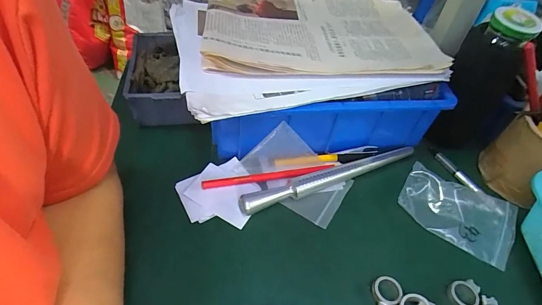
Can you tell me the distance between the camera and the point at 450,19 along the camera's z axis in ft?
1.30

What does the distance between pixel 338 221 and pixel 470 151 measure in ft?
0.78

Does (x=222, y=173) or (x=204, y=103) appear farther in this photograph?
(x=222, y=173)

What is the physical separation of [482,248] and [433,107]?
0.523 feet

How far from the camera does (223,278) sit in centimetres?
29.8

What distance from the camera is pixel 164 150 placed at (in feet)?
1.31

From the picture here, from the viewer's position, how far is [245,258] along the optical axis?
0.31 metres

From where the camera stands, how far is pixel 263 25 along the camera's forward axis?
43.9 centimetres

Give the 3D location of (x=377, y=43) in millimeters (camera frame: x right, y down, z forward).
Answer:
(131, -133, 397)

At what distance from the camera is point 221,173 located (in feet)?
1.22

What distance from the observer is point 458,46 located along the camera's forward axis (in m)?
0.39

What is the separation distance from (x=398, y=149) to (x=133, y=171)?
324 millimetres

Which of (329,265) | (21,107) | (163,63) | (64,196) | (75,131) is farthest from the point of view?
(163,63)

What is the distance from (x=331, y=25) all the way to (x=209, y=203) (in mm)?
291

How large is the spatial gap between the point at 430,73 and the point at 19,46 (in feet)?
1.21

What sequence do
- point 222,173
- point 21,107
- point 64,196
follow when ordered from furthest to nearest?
1. point 222,173
2. point 64,196
3. point 21,107

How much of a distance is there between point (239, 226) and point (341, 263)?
109 mm

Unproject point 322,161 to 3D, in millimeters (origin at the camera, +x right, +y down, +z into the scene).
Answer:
(63, 11, 401)

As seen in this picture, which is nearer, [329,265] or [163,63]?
[329,265]

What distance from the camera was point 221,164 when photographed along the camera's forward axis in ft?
1.25

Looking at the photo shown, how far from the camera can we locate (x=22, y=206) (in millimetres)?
157

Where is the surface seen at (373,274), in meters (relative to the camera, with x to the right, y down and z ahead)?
(0.100, 0.118, 0.314)

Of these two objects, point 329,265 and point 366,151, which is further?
point 366,151
